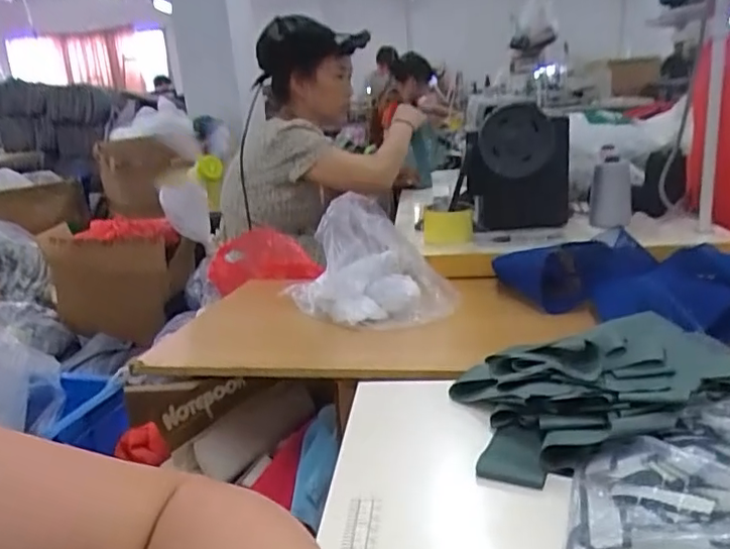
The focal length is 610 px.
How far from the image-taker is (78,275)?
111.7 cm

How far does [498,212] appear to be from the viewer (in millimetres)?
1134

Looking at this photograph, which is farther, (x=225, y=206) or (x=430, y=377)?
(x=225, y=206)

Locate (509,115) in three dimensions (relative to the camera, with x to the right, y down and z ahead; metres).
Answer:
(0.211, -0.232, 0.892)

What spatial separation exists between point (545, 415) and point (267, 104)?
126.2 cm

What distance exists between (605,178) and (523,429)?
688mm

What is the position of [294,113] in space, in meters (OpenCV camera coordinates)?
(-0.172, -0.394, 1.497)

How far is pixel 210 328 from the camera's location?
96.5 cm

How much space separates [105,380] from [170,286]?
359 mm

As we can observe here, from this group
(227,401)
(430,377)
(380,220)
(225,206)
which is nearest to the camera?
(430,377)

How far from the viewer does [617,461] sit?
403 mm

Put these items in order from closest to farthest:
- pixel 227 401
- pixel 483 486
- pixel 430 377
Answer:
pixel 483 486
pixel 430 377
pixel 227 401

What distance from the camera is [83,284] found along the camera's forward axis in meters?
1.124

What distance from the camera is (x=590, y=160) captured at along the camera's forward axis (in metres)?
1.273

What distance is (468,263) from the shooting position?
95.2 cm

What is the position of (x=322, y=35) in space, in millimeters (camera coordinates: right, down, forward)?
(-90, -503, 1290)

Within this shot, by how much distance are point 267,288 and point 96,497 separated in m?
0.704

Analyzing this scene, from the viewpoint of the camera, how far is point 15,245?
2155 millimetres

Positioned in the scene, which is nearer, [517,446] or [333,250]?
[517,446]

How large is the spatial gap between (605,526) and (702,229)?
77.7 cm

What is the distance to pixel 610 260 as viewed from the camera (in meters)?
0.797

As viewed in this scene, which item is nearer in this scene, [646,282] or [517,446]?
[517,446]

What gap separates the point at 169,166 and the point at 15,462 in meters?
2.026
